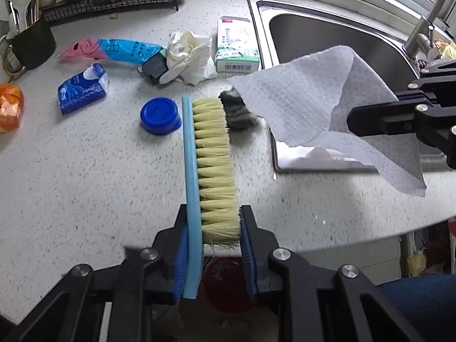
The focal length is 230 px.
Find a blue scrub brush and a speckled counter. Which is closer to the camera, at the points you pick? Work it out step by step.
Blue scrub brush: at (210, 162), depth: about 11.0 cm
Speckled counter: at (61, 192), depth: about 21.4 cm
Comparison: 11.0 < 21.4
Closer: blue scrub brush
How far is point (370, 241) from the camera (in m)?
0.203
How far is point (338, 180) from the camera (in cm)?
23.4
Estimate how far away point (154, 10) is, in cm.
37.8
